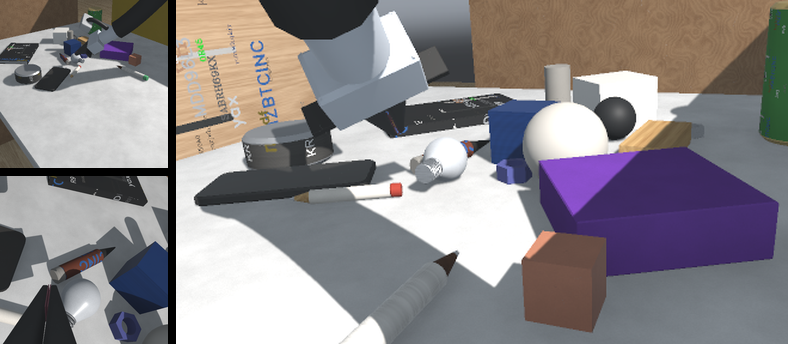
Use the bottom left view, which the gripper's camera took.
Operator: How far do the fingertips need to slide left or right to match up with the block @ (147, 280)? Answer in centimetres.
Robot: Right: 9 centimetres.
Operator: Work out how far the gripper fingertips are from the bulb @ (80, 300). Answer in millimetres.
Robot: 35 millimetres.
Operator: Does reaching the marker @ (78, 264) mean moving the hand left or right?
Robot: Right.
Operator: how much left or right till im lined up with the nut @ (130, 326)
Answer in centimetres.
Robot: Right: 8 centimetres.
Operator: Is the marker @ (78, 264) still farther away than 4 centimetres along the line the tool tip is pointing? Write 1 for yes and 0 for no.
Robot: 1
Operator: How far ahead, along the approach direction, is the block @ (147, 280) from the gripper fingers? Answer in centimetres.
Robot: 4 centimetres.
